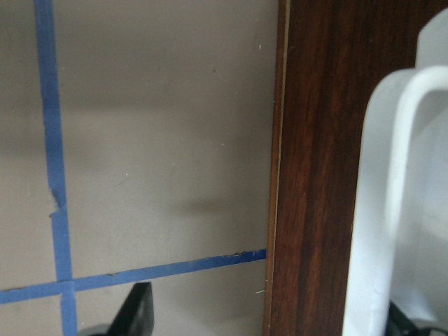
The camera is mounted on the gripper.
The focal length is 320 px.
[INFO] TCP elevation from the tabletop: 4.1 inches.
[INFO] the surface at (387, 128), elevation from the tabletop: 5.6 inches.
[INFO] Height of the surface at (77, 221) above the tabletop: 0.0 inches.
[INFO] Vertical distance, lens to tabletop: 9.1 inches.
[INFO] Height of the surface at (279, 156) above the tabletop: 0.6 inches.
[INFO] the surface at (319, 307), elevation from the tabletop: 2.9 inches.
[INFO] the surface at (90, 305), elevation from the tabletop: 0.0 inches.
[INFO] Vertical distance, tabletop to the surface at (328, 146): 2.7 inches.
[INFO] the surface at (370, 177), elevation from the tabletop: 5.4 inches.
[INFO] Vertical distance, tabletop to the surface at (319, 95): 2.3 inches.
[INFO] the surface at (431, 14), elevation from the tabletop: 5.0 inches.
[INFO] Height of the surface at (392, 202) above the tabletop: 5.9 inches.
